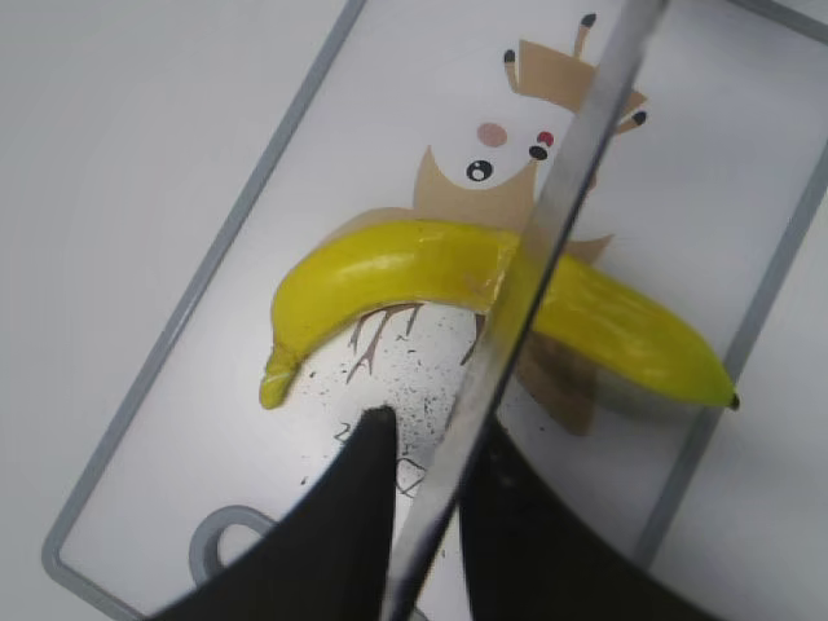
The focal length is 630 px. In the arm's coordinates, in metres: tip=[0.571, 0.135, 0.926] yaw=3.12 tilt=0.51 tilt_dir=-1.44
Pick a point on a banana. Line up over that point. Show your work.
Banana: pixel (390, 277)
Spot straight below the gripper: (454, 418)
Offset right in the image ≈ -0.024 m
Offset up in the image ≈ 0.054 m
Image right, in the arm's axes = (cos(yaw), sin(yaw)) = (cos(3.12), sin(3.12)) = (-1.000, 0.022)
Image up, in the arm's axes = (-sin(yaw), cos(yaw)) = (-0.022, -1.000)
Move = offset right × image right + offset up × image up = -0.024 × (-1.000, 0.022) + 0.054 × (-0.022, -1.000) = (0.023, -0.055) m
Target = tip + move = (0.571, 0.135) + (0.023, -0.055) = (0.594, 0.080) m
Distance to move = √(0.023² + (-0.055)²) = 0.060 m
Lined up already (within 0.02 m)? 0.060 ≥ 0.02, so no
